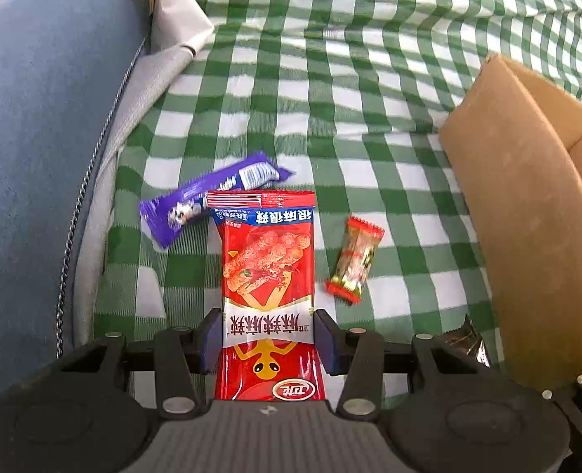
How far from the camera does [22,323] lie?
0.108 meters

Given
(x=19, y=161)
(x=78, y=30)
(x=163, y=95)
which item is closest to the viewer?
(x=19, y=161)

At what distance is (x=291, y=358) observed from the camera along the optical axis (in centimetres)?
14.1

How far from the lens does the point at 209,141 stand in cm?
26.3

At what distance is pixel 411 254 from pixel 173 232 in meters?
0.189

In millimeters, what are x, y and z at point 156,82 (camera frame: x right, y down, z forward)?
(-124, -147, 243)

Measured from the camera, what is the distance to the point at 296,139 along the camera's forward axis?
278mm

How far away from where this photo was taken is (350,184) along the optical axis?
0.267 m

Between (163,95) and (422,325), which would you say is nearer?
(422,325)

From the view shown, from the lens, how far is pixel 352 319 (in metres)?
0.211

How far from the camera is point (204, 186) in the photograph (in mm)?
209

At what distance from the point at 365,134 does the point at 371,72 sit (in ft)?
0.392

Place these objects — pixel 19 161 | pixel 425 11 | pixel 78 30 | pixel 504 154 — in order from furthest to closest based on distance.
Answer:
pixel 425 11, pixel 504 154, pixel 78 30, pixel 19 161

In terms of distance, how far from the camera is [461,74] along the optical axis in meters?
0.385

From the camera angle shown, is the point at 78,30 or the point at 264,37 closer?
the point at 78,30

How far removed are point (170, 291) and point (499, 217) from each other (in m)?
0.283

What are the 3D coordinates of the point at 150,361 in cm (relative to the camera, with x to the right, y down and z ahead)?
(-4.3, 3.9, 8.2)

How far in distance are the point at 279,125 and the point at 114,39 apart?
18.5 centimetres

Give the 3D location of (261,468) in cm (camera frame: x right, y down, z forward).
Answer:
(-0.5, 4.1, 4.3)

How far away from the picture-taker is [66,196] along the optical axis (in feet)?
0.538

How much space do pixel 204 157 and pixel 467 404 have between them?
255 millimetres

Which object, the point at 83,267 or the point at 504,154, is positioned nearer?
the point at 83,267

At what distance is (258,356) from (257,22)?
430mm
